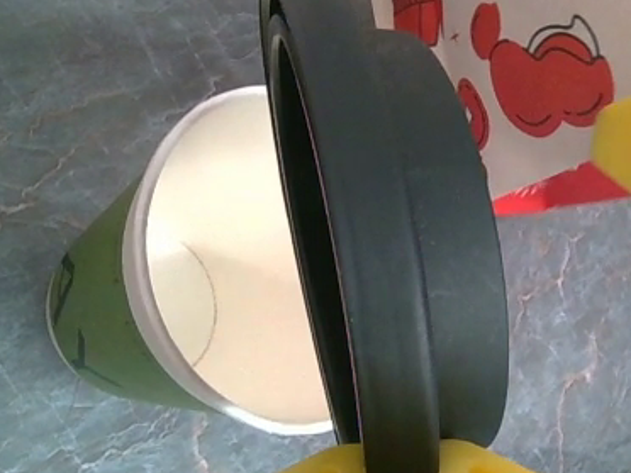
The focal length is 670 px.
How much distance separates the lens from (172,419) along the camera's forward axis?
0.833 feet

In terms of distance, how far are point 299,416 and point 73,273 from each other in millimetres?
83

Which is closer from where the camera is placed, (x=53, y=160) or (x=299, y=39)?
(x=299, y=39)

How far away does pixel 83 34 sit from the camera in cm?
26.6

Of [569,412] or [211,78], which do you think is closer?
[211,78]

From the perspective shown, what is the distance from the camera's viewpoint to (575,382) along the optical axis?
419 millimetres

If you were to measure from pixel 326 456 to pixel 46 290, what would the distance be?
0.584ft

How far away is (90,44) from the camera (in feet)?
0.876

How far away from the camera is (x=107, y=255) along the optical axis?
0.166m

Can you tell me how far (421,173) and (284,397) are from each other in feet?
0.348

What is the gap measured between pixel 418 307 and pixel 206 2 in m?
0.269

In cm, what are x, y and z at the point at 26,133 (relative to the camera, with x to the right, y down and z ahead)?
(-10.0, -3.6, 24.5)

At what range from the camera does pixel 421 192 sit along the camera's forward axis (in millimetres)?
81

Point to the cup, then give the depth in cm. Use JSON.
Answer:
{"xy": [199, 283], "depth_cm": 26.1}

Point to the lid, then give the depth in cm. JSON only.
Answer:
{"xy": [401, 250], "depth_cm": 6.7}

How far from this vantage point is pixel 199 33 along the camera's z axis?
29.9 cm

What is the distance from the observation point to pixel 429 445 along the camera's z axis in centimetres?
7.2

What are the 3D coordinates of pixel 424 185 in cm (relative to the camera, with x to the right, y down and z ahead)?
(1.4, -0.6, 8.1)

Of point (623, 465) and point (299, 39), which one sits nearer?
point (299, 39)
